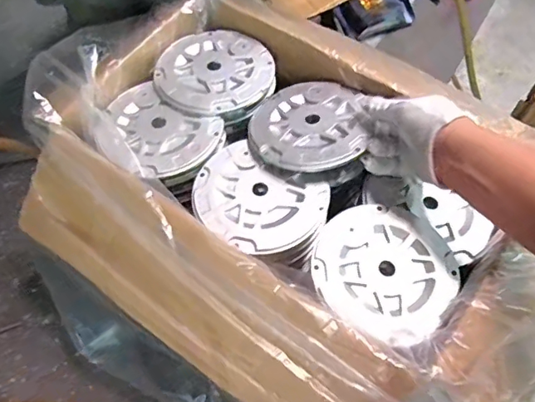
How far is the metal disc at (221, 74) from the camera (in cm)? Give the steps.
Opposite edges: (152, 75), (275, 74)
True size ≈ 14.4 cm
Apparent size = √((275 − 152)² + (75 − 74)²) = 123 px
Focal length ≈ 500 px
Distance from the camera = focal length × true size / apparent size = 500 × 14.4 / 123 = 58.5 cm
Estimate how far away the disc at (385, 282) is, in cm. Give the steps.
Opposite edges: (321, 231), (446, 308)
True size ≈ 14.0 cm
Apparent size = √((446 − 321)² + (308 − 231)²) = 147 px
Distance from the camera = focal length × true size / apparent size = 500 × 14.0 / 147 = 47.6 cm
